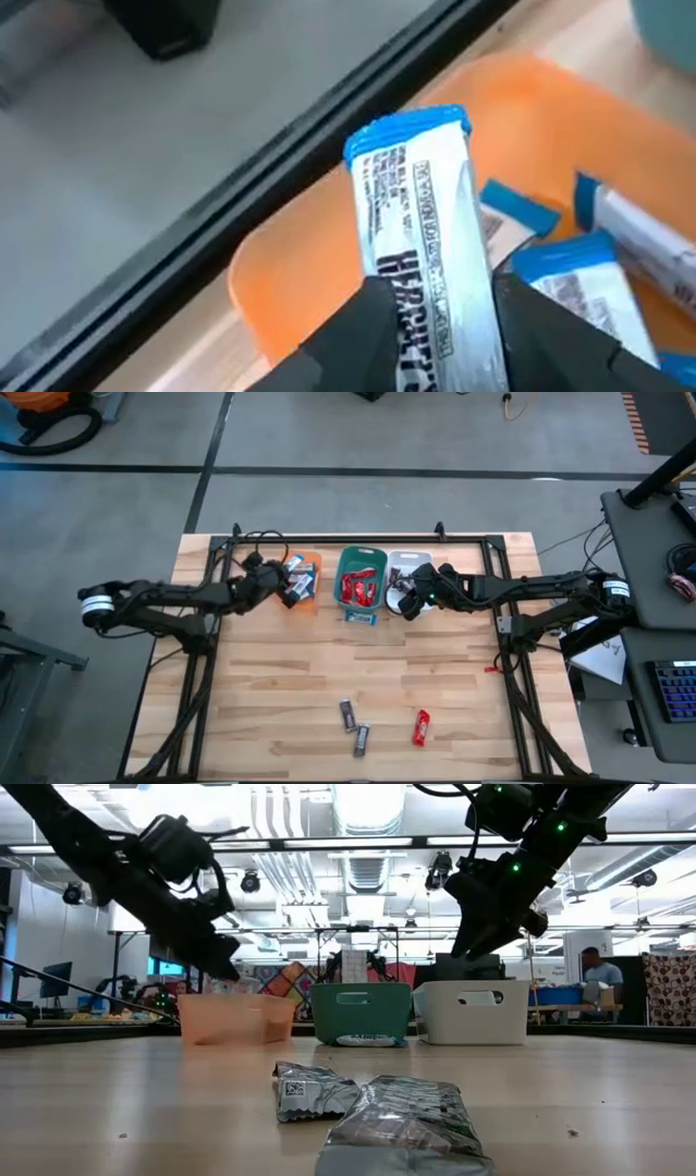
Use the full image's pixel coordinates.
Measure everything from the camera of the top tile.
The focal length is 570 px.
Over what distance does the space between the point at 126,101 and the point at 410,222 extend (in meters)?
2.25

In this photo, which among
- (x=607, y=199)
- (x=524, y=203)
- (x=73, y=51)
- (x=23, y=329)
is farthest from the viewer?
(x=73, y=51)

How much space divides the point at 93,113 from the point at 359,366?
2.37m

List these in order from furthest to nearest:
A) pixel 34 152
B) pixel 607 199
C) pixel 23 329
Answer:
pixel 34 152 → pixel 23 329 → pixel 607 199

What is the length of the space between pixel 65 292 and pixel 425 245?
1798mm

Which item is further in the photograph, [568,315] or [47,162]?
[47,162]

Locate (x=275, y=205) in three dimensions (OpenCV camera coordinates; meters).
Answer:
(-0.035, 0.004, 0.280)

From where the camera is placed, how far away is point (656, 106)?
0.777 feet

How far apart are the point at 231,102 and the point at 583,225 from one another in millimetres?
1805

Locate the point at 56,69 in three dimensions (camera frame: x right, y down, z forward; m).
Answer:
(-1.255, -0.548, 2.555)

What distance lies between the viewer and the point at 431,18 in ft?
0.99

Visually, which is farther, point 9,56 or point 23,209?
point 9,56

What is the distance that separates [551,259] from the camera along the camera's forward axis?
188 millimetres

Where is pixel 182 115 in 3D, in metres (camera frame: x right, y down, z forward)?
(-0.560, -0.274, 1.981)

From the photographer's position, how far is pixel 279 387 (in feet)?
0.21

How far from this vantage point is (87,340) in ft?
0.87

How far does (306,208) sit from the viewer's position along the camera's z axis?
195 mm

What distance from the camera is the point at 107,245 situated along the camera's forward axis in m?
1.74

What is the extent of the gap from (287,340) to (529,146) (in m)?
0.11

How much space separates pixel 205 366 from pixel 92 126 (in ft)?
7.00

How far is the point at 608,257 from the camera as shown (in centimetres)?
17.9

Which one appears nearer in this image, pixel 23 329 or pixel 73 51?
pixel 23 329

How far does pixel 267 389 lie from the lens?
0.07 meters
